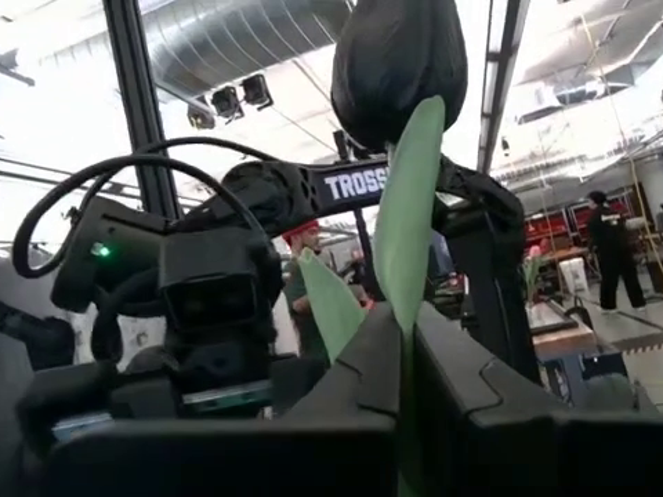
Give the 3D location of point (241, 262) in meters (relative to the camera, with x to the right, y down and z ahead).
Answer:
(-0.046, 0.007, 0.232)

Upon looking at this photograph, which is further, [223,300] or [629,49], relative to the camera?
[629,49]

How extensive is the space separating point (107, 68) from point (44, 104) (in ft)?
1.688

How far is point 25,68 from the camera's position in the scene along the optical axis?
2367mm

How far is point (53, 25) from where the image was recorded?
211.9 cm

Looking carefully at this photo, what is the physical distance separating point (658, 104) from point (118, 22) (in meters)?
5.807

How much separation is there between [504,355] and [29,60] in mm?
2728

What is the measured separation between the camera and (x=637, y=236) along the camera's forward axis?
4.876 meters

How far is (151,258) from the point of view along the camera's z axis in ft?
0.959

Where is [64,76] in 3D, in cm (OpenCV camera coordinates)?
(-143.6, -92.7, 247.5)

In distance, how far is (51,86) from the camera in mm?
2540

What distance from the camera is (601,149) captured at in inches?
193.88

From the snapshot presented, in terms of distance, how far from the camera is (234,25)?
249.4cm

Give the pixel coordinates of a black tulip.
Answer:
(399,64)

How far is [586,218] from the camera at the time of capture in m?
5.047

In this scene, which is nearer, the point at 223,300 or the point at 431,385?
the point at 431,385

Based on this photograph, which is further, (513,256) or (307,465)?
(513,256)

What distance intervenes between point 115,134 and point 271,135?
165.9cm
